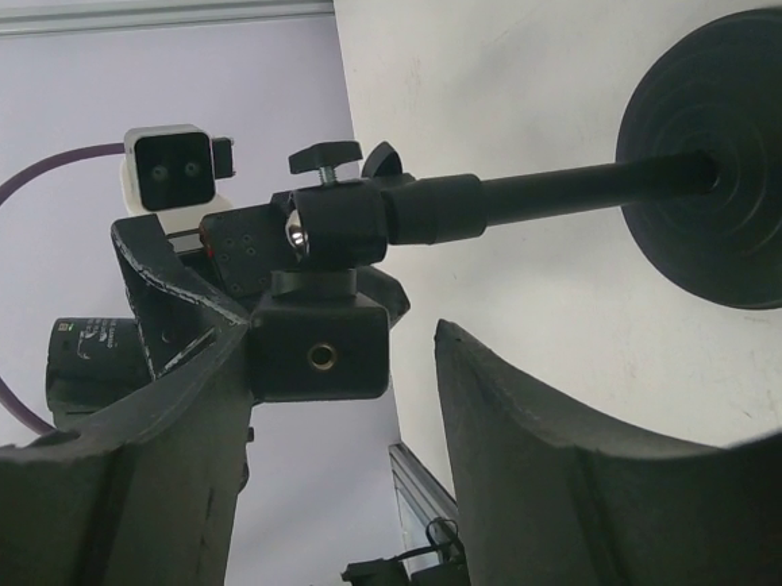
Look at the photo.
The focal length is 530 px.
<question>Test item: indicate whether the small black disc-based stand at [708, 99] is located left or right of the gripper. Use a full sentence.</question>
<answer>To center on the small black disc-based stand at [708, 99], the arm must translate right.</answer>
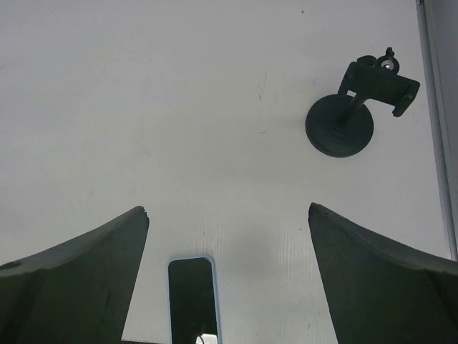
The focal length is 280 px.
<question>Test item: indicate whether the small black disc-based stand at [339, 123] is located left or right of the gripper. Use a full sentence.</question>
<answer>To center on the small black disc-based stand at [339, 123], the arm must translate right.</answer>
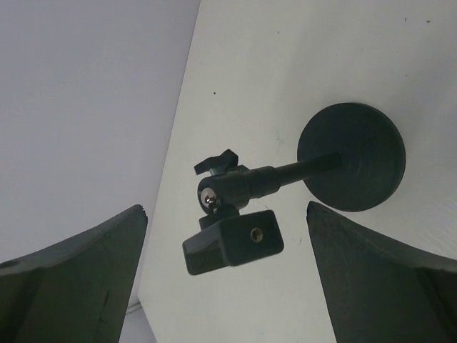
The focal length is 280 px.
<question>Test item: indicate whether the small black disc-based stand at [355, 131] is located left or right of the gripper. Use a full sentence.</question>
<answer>To center on the small black disc-based stand at [355, 131], the arm must translate right.</answer>
